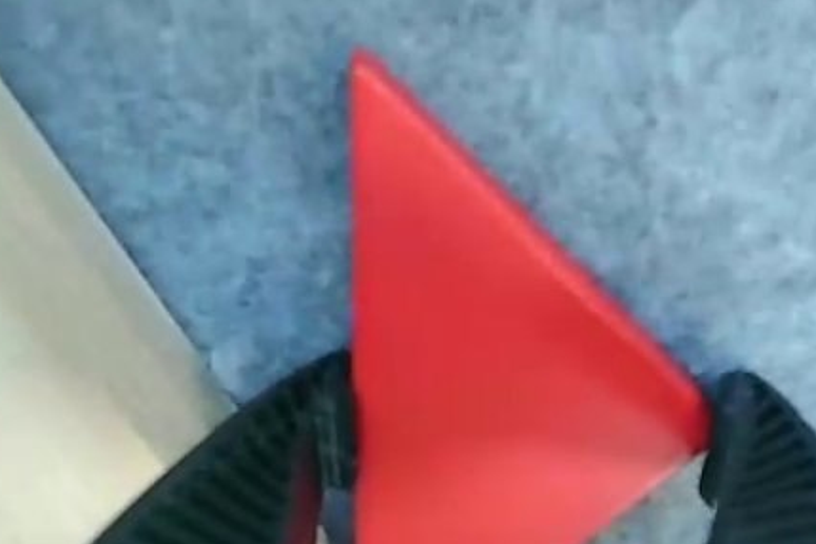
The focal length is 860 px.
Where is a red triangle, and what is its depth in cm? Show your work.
Pixel: (524, 411)
Edges: (354, 365), (670, 360)
Size in the image = sqrt((670 - 354)**2 + (365 - 360)**2) = 316 px
Actual size ~ 4.0 cm
Distance = focal length * actual size / size in the image = 860 * 4.0 / 316 = 10.9 cm
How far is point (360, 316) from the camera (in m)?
0.108
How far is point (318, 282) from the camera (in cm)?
11.5
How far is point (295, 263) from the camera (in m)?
0.114
